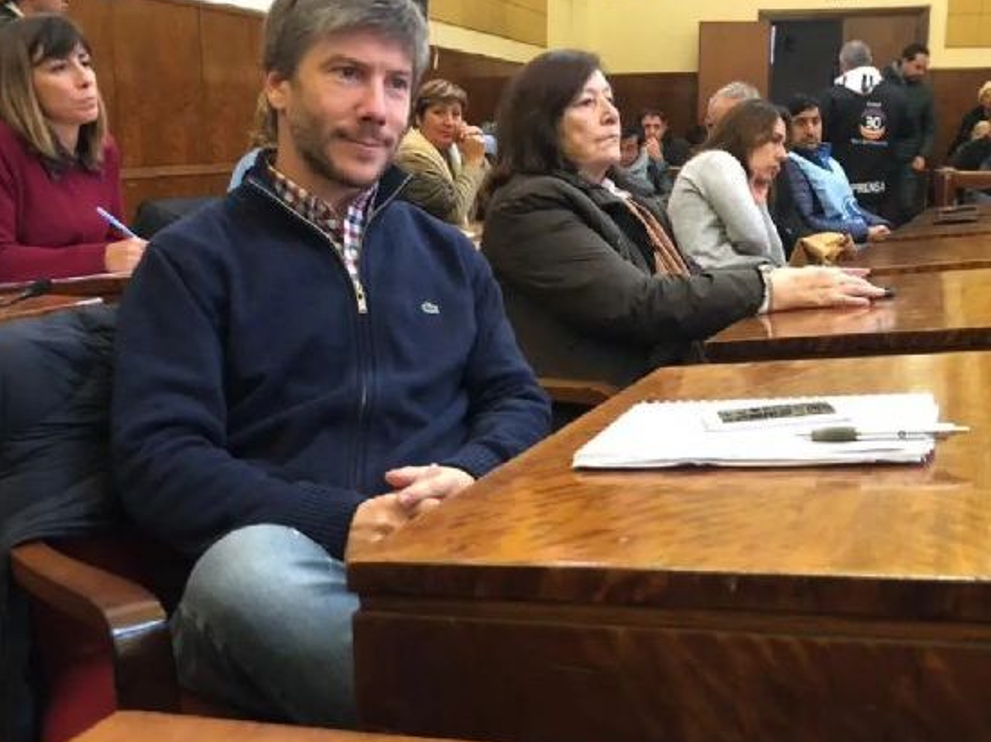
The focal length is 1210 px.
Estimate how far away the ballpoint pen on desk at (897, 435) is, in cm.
108.3
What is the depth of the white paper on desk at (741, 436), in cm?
111.0
